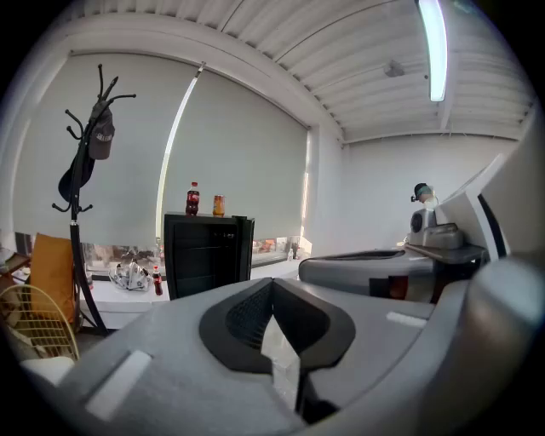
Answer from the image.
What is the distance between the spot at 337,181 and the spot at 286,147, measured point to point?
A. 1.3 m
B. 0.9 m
A.
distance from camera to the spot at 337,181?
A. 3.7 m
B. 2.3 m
B.
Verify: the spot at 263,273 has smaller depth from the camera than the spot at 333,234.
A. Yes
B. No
A.
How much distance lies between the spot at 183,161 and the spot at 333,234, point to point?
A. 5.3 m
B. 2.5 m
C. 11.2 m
B.
